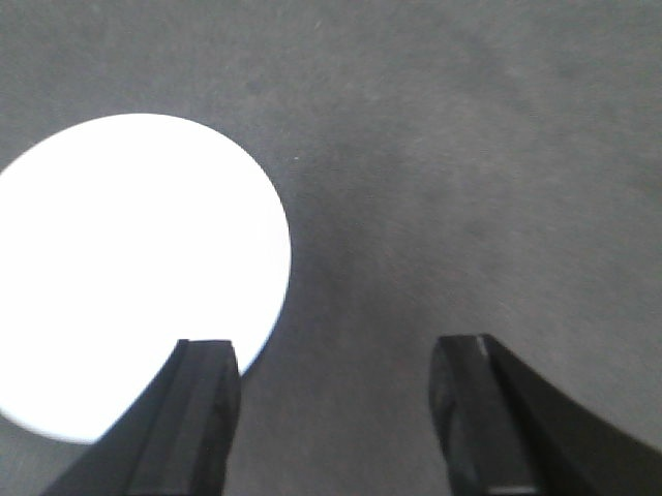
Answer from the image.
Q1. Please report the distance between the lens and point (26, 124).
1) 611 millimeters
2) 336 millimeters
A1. 2) 336 millimeters

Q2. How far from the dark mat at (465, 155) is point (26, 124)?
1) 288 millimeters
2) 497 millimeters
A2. 1) 288 millimeters

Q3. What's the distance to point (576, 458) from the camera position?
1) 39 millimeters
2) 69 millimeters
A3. 2) 69 millimeters

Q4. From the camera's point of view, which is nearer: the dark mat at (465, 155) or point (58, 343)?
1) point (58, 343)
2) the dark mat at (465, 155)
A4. 1) point (58, 343)

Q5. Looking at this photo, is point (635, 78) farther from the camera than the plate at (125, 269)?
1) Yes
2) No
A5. 1) Yes

